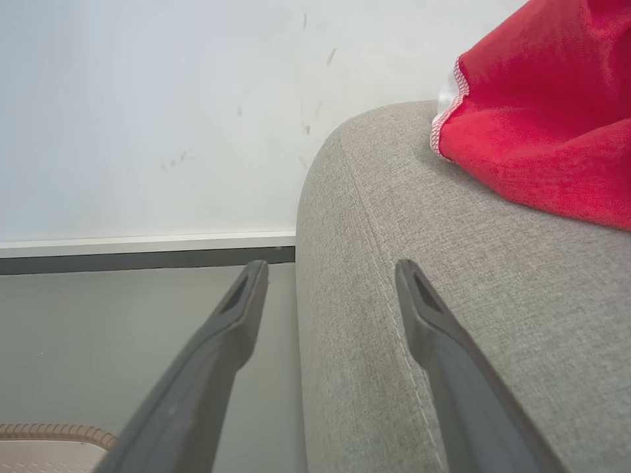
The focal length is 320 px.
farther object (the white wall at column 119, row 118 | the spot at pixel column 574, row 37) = white wall at column 119, row 118
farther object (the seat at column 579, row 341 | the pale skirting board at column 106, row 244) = pale skirting board
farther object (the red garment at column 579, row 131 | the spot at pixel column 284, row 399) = spot at pixel column 284, row 399
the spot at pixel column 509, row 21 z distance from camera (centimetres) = 17
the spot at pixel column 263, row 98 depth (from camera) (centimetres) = 43
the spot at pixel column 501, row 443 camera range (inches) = 2
